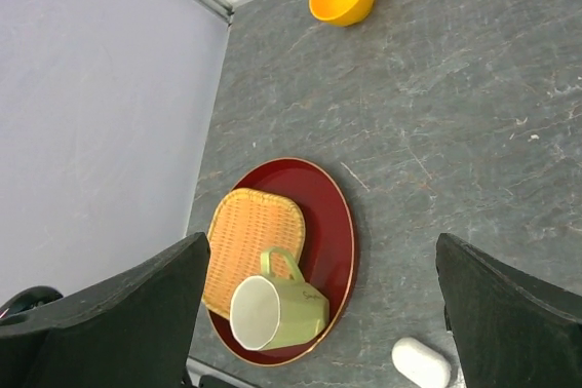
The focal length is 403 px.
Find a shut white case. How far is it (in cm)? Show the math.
Pixel: (421, 363)
Edges: (392, 348), (448, 381)
Size in the image = √((448 - 392)² + (381 - 348)²) = 65 px
Actual size ≈ 6.7 cm
Depth = focal length × actual size / size in the image = 403 × 6.7 / 65 = 41.5 cm
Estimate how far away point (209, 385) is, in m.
0.62
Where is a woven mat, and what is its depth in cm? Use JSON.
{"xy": [252, 238], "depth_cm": 63.6}
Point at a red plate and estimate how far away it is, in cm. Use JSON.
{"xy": [339, 238], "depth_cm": 54.9}
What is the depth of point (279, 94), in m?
0.71
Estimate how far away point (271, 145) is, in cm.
68.6
